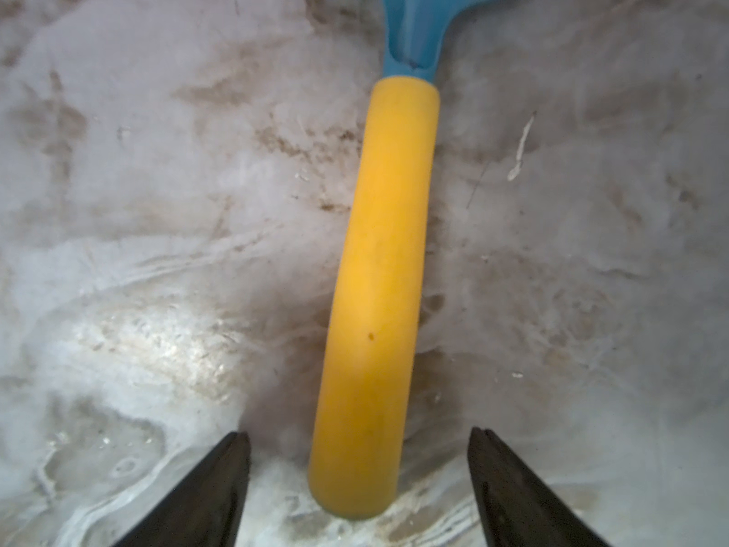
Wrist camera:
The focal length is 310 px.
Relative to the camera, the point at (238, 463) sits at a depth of 8.7cm.
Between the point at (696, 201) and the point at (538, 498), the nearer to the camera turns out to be the point at (538, 498).
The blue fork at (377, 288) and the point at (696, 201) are 11.2cm apart.
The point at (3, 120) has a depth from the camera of 7.6cm.
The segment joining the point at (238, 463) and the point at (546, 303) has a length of 10.5cm.
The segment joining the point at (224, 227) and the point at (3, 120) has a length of 5.8cm.
